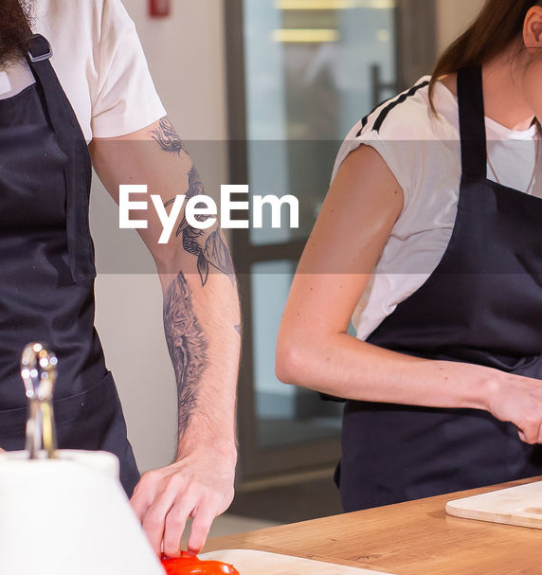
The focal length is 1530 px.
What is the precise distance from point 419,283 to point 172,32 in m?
2.96

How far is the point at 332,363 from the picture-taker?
81.3 inches

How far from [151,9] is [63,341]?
10.4ft

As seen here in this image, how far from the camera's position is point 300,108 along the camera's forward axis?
545cm

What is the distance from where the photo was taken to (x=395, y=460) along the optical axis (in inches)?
84.5

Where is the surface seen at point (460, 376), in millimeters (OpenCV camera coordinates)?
(252, 119, 2056)

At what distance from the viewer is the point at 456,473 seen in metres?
2.11

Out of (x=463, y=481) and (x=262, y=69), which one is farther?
(x=262, y=69)

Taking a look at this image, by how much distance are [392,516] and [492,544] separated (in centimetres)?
17

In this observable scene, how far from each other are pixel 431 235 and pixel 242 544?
2.05 ft

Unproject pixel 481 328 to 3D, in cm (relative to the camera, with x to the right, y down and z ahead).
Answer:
(29, 6, 214)

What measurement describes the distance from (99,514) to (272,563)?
2.26ft

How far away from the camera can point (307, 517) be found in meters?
5.20

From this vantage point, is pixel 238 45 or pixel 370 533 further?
pixel 238 45

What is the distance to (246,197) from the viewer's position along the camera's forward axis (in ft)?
17.5

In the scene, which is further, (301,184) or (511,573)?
(301,184)

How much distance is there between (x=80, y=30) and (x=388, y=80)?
12.7 ft

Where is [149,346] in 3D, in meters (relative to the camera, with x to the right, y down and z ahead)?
(-0.39, 0.19, 4.93)

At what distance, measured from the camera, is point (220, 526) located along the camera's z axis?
5.26 metres

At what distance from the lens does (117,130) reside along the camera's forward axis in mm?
1936

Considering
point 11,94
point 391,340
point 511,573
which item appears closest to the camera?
point 511,573

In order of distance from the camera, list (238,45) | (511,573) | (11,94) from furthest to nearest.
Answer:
(238,45)
(11,94)
(511,573)

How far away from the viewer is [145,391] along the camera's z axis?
16.1 ft
